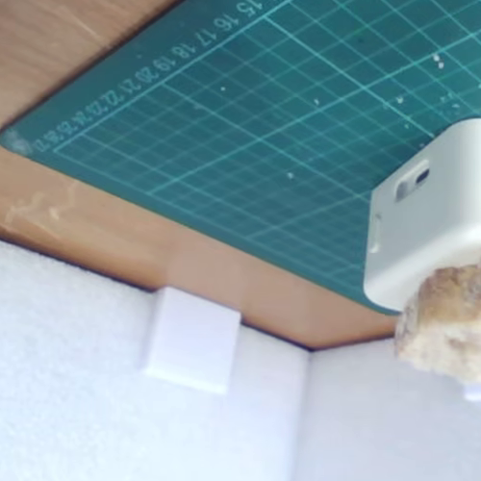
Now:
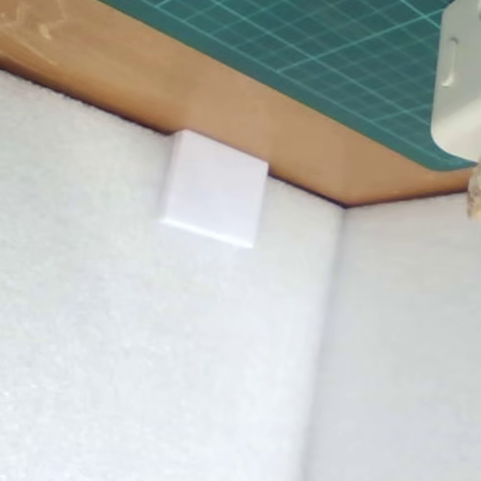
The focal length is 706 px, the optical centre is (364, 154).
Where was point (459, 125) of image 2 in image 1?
[383, 284]
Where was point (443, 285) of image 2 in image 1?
[398, 421]
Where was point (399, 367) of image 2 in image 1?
out of view
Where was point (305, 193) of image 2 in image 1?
[275, 339]
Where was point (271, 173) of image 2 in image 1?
[244, 322]
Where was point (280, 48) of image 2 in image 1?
[248, 221]
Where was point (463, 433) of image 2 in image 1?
out of view
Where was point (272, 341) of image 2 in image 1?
out of view
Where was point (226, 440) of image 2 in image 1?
out of view
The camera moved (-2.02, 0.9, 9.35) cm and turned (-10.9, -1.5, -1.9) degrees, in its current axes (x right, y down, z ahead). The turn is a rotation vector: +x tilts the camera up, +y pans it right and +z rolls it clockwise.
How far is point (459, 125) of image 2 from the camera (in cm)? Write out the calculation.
In image 1: (383, 284)
Lens distortion: small
With the camera's turn undone = (383, 284) rotated by (10.9, 1.5, 1.9) degrees = (399, 149)
Shift in x = 399 - 459 = -60 px
Pixels from centre = 399 - 364 = 35 px
Depth = (focal length * move right - pixels from centre * move ahead) / shift = (706 * (-2.02) - 35 * 9.35) / (-60) = (-1426.12 - 327.25) / (-60) = -1753.37 / (-60) = 29.2 cm
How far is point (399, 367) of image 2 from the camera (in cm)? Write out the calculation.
In image 1: out of view, so can't triangulate
Estimated depth ≈ 54.3 cm
